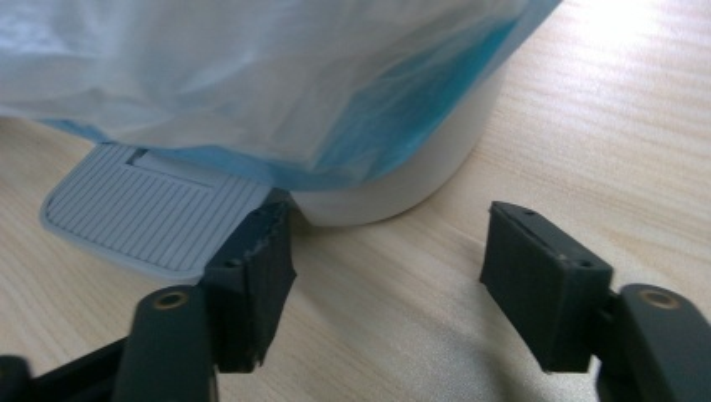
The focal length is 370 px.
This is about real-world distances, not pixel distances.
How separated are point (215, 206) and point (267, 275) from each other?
0.03m

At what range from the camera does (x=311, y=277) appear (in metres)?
0.12

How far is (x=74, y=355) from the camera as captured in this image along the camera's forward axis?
114 millimetres

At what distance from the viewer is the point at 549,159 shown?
0.13m

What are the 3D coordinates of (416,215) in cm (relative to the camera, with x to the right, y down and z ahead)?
(2.1, 0.5, 12.3)

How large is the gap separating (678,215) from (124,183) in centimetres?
17.3

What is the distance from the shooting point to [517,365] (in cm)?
9.7

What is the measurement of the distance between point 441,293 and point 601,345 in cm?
4.8

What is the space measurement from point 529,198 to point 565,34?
90 millimetres

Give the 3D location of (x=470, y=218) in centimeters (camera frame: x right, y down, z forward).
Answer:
(3.8, 0.6, 12.0)

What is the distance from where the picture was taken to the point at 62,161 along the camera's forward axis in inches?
6.24

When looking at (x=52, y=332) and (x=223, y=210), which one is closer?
(x=223, y=210)

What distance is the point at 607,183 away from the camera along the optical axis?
0.12 metres

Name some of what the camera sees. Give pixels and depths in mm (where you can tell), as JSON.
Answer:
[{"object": "thin plastic liner", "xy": [254, 76]}, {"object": "ribbed pedal", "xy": [153, 220], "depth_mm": 106}]

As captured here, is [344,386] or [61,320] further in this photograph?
[61,320]

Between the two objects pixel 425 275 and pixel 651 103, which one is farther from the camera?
pixel 651 103

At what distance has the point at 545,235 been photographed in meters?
0.07

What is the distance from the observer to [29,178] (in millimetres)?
156
